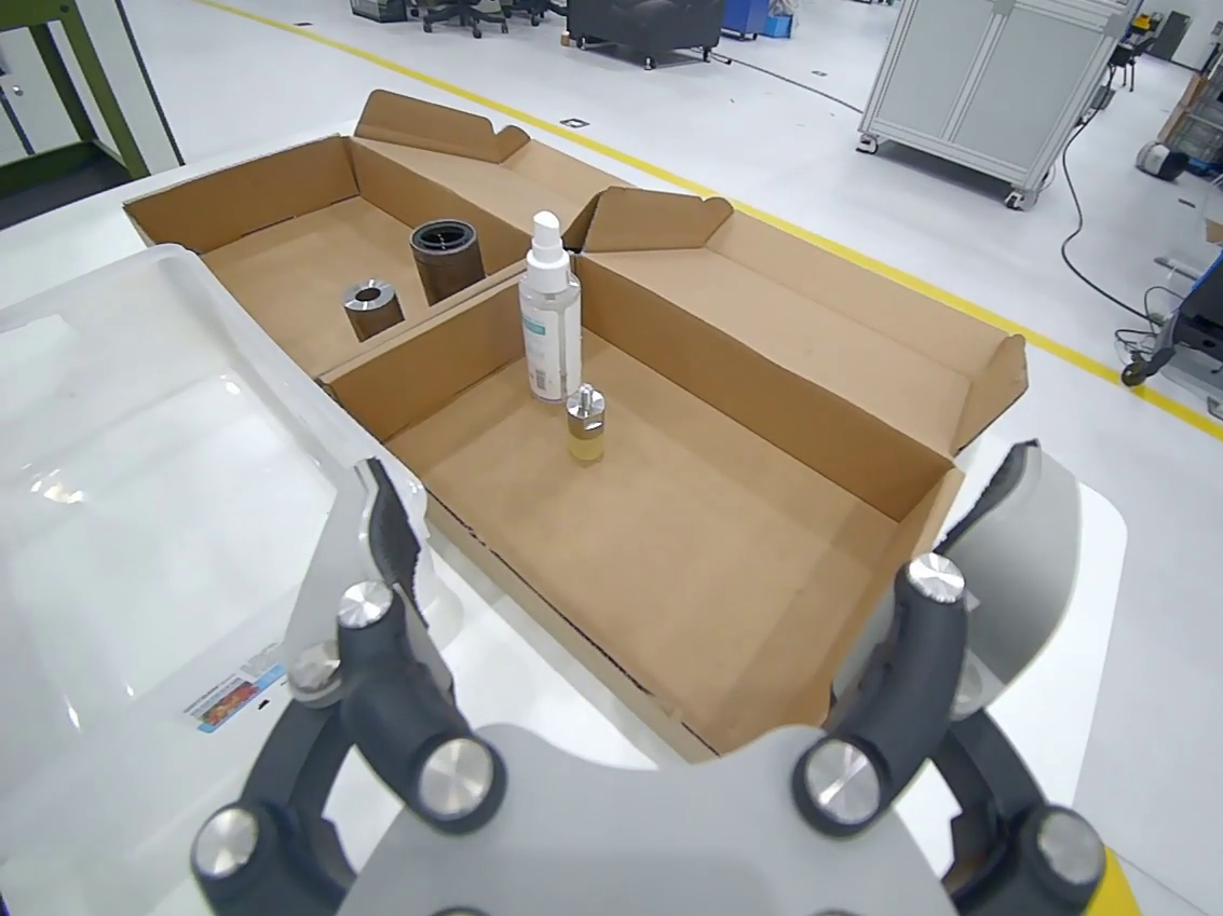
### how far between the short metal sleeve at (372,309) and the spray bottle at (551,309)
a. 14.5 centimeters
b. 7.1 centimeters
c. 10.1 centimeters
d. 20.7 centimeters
a

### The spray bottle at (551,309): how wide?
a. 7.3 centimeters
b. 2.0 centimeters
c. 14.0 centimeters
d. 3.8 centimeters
d

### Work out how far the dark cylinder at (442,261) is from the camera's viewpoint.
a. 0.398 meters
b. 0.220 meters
a

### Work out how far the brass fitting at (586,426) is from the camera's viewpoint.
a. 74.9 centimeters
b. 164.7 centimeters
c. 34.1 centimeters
c

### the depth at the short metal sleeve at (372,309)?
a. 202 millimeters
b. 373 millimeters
b

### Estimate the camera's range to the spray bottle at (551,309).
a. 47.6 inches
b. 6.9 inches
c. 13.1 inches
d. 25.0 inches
c

